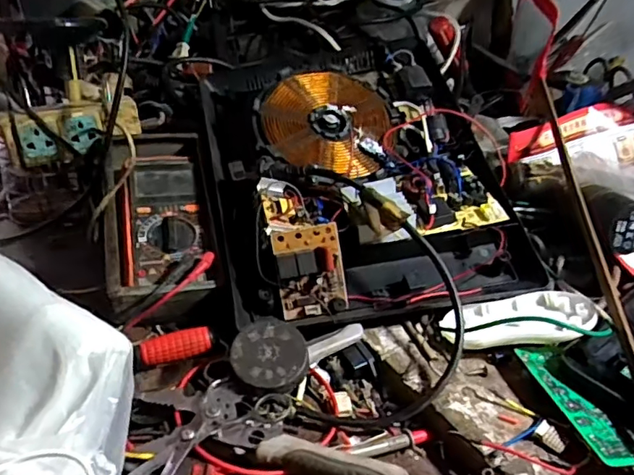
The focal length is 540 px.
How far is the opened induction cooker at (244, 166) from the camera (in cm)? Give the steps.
Edges: (225, 235), (527, 238)
Real size ≈ 31.2 cm
Size in pixels = √((527 − 225)² + (238 − 235)²) = 302 px
Depth = focal length × real size ÷ size in pixels = 540 × 31.2 ÷ 302 = 55.8 cm
